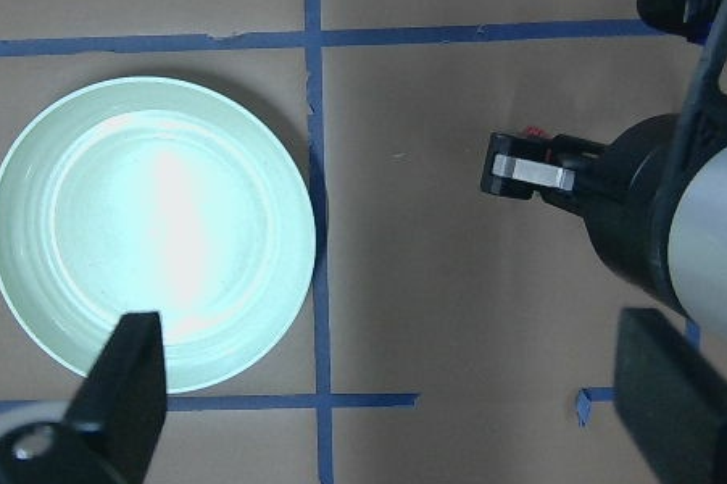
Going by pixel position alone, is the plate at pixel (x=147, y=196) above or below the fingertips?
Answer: Above.
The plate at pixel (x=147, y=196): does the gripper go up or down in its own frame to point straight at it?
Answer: Down.
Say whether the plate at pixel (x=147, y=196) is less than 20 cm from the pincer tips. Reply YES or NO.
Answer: NO.
